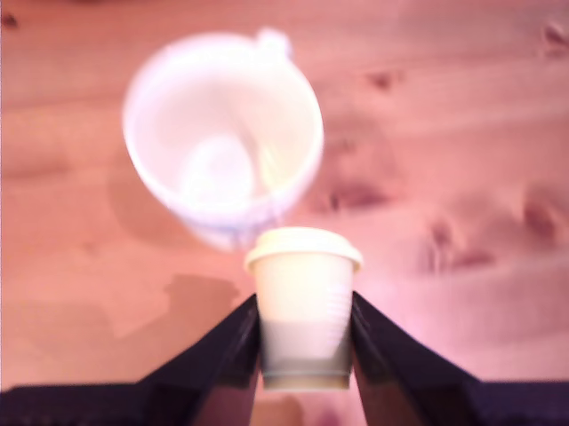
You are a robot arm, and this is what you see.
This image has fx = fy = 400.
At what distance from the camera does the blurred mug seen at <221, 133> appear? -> ~24.7 centimetres
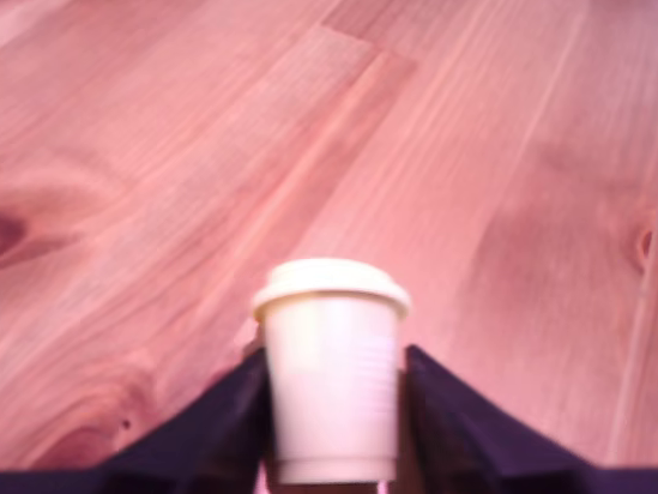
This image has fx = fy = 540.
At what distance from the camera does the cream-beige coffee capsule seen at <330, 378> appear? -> ~10.4 centimetres
